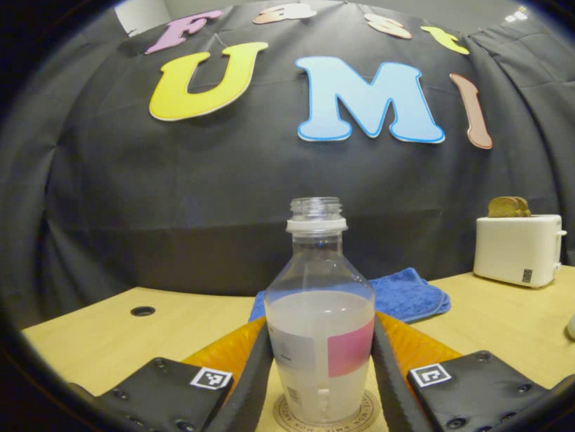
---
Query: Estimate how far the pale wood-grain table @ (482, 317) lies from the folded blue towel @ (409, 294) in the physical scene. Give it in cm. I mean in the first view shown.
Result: 14.7
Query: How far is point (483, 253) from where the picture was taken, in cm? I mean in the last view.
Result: 37.2
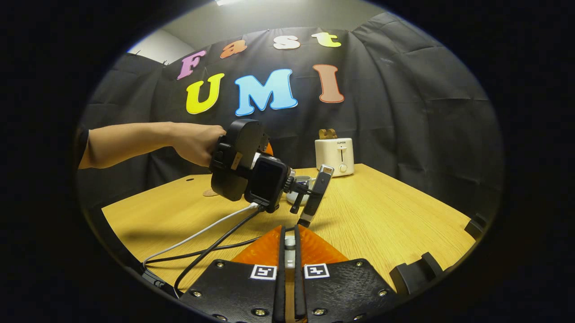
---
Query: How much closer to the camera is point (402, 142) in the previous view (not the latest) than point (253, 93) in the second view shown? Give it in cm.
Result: 24.4
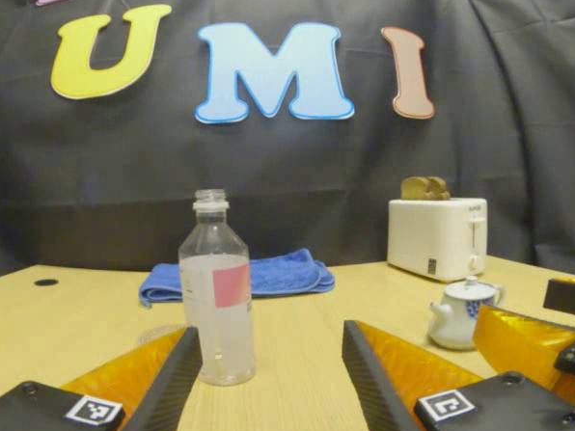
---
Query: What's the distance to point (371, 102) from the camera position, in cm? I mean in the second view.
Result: 65.7
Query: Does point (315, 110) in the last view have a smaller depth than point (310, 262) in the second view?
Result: no
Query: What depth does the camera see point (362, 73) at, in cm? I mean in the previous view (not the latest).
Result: 63.5
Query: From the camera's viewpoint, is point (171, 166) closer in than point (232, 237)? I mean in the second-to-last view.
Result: no
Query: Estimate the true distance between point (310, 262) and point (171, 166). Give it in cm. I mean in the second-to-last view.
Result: 111.7
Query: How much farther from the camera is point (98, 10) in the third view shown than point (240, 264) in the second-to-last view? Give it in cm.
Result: 51.2
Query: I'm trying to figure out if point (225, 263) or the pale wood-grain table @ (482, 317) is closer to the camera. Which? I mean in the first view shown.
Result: pale wood-grain table @ (482, 317)
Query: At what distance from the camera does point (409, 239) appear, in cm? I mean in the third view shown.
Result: 59.9
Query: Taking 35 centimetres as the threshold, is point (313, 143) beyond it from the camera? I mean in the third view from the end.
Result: yes
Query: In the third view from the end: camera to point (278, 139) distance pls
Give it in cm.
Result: 46.7
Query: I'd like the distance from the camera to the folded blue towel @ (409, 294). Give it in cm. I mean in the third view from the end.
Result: 33.0
